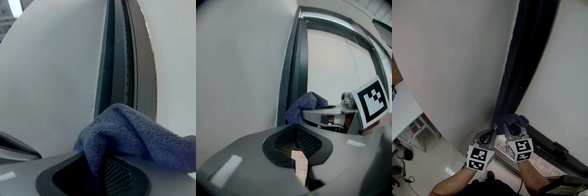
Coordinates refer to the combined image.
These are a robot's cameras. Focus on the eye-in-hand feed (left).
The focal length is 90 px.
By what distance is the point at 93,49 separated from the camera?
8.85 inches

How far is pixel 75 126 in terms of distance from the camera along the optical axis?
17.8 cm

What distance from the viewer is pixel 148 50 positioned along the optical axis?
169mm

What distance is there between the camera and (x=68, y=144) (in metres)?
0.166

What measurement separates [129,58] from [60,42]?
175 mm

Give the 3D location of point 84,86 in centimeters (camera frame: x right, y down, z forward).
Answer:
(-3.0, -2.7, 20.0)

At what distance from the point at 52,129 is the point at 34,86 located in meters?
0.100

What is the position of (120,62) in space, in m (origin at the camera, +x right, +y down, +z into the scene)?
(0.039, -0.060, 0.142)

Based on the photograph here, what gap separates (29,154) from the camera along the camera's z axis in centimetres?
7.0

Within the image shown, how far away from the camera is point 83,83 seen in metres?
0.200

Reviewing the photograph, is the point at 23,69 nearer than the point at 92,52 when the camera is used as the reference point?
Yes

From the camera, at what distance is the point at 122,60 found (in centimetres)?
14.0

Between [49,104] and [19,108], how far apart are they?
6.7 cm

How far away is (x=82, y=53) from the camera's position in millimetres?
212

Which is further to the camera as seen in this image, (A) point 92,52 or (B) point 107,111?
(A) point 92,52

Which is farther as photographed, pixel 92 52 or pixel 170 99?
pixel 92 52

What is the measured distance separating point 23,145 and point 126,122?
4.95 inches
